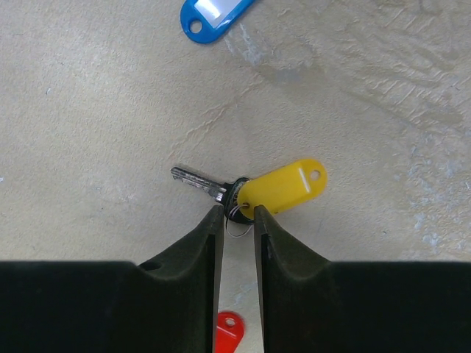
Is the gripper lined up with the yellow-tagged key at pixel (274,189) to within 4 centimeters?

Yes.

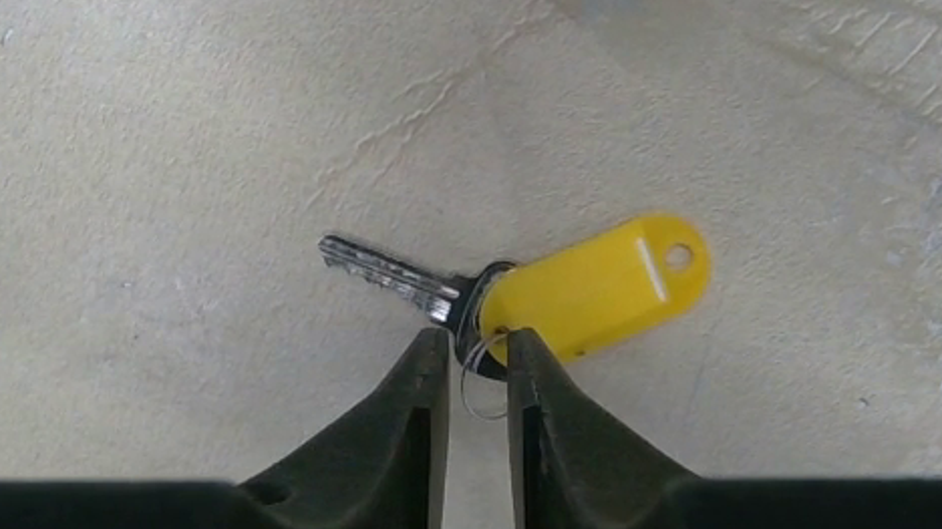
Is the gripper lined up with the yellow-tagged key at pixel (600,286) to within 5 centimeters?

Yes.

